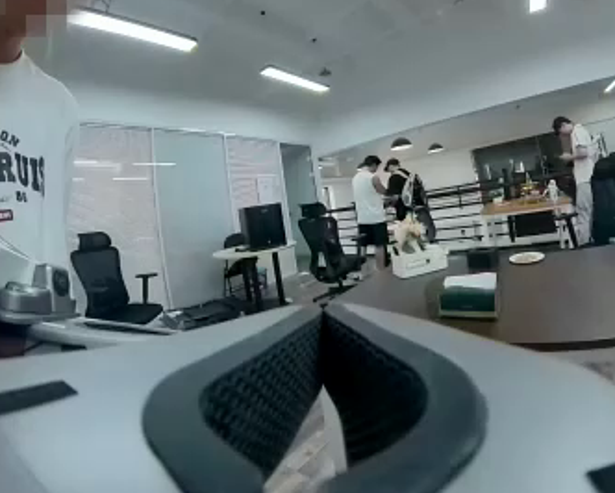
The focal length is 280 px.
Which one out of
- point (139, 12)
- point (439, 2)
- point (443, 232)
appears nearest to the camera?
point (139, 12)

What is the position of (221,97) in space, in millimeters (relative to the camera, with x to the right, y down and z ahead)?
(-1383, -2236, 3817)

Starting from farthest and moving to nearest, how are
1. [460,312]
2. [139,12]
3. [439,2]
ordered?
[439,2]
[139,12]
[460,312]

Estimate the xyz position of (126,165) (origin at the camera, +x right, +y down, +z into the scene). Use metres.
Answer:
(-2.162, -0.848, 2.935)

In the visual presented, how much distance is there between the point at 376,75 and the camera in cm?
406.8

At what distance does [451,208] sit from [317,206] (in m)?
3.208

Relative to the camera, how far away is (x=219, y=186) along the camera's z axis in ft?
12.578

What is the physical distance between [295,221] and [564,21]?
5.315 m

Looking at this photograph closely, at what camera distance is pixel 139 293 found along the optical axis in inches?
121.89

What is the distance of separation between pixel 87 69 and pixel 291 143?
3.414 metres

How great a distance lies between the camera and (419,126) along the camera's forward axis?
4000 millimetres

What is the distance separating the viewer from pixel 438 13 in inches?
111.89

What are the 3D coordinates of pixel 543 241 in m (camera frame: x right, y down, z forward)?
(3.370, 0.119, 3.324)

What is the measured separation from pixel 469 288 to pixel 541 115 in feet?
18.011

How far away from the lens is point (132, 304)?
2.496m

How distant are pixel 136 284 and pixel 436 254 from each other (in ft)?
10.386

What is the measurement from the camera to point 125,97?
2.826 metres

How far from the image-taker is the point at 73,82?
2361 mm

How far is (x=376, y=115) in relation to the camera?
4316mm

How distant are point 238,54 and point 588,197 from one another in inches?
196.40

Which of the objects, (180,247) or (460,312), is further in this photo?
(180,247)

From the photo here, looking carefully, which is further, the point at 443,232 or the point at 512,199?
the point at 443,232

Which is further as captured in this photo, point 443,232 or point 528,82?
point 443,232
